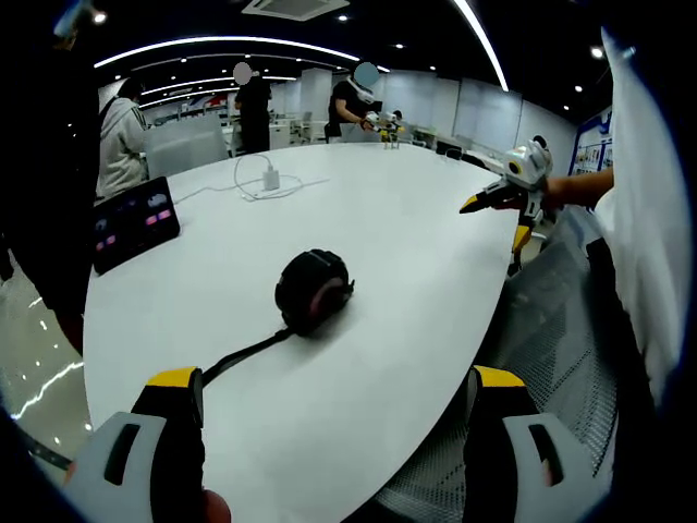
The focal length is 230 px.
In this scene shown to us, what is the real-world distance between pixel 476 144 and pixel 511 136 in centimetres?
92.4

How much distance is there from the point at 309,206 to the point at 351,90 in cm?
136.7

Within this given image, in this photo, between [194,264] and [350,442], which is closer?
[350,442]

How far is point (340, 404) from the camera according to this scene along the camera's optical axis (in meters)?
0.196

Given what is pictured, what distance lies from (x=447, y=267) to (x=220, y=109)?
7.274 m

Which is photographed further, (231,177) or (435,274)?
(231,177)

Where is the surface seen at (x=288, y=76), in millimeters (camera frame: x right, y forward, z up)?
(-1559, 4928, 5455)

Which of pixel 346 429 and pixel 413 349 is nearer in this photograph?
pixel 346 429

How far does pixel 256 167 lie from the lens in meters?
0.817

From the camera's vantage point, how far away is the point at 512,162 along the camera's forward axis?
0.282 m

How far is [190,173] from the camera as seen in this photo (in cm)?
78.5

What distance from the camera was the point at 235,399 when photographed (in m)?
0.184

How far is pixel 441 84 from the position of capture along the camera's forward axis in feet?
12.976

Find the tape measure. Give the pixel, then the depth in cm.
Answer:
[314,289], 21.9 cm

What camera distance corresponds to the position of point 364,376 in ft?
0.729

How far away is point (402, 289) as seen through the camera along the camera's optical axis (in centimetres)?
33.1

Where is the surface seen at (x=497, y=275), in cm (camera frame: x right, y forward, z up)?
(30.3, 37.5, -2.1)

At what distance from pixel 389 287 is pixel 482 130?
5.638 meters
